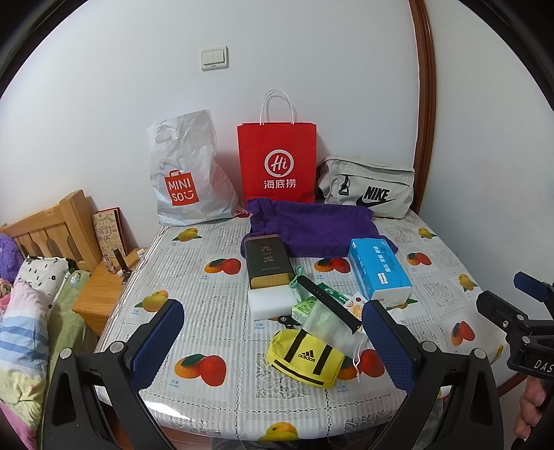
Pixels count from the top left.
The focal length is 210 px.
Determine whether the black watch strap seen at x=327, y=305 is positioned at a distance of less than 70 cm from the camera.
A: No
B: Yes
-> B: Yes
Between the red paper bag seen at x=277, y=162 and the blue tissue pack seen at x=379, y=272, what's the distance?
A: 24.2 cm
B: 41.5 cm
-> B: 41.5 cm
How far is the blue tissue pack seen at x=379, y=272 from where the picture was taken?
A: 74.7 cm
B: 36.0 cm
C: 155.0 cm
-> B: 36.0 cm
How much more distant from the viewpoint is the grey Nike bag seen at x=368, y=190 than the surface at x=183, y=296?
A: 21.6 cm
B: 11.1 cm
-> A: 21.6 cm
Which lies at a shorter distance from the camera: the purple towel seen at x=311, y=227 or the table seen at x=207, y=305?
A: the purple towel
B: the table
-> B: the table
What's the camera depth reading for the surface at x=210, y=204?
A: 90.7 cm
B: 57.3 cm
-> B: 57.3 cm
Distance, the black watch strap seen at x=327, y=305 to the white Miniso bag seen at x=185, y=172?
A: 45.4 cm
B: 72.2 cm
C: 115.1 cm
-> A: 45.4 cm
